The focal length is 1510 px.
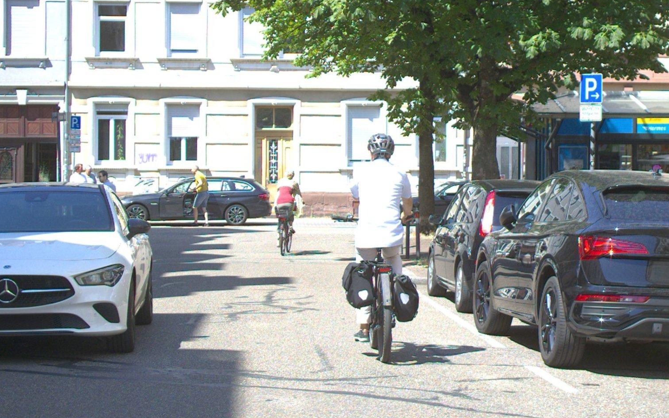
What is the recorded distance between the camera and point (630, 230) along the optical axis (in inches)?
456

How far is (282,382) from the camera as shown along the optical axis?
35.9 feet

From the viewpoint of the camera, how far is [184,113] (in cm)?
5057

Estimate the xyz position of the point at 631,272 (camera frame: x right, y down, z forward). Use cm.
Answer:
(230, 49, 1169)

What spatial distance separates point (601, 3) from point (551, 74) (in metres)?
1.35

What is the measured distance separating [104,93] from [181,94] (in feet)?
8.39

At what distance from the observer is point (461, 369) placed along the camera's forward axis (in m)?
12.0

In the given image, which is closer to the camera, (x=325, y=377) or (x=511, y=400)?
(x=511, y=400)

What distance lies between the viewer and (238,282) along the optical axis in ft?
72.4

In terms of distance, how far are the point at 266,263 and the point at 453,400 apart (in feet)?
55.0

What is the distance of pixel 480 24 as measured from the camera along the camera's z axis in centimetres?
2266

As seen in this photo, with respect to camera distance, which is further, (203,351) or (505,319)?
(505,319)

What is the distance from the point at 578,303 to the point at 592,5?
1387 cm

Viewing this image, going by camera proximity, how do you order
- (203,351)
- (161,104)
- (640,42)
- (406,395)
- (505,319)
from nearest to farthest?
(406,395), (203,351), (505,319), (640,42), (161,104)

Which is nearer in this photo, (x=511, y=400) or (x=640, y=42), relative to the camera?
(x=511, y=400)

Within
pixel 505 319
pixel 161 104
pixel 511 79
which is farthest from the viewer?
pixel 161 104

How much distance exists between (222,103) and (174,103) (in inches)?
62.9

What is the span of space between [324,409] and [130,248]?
12.1 feet

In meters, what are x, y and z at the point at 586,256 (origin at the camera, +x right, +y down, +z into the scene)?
(2.00, 0.38, 11.99)

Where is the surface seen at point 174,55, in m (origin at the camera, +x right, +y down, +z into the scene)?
(-5.29, -5.05, 50.27)

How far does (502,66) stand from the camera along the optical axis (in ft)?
78.4

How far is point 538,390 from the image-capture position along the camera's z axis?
10.8 meters

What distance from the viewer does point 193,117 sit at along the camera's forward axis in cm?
5062
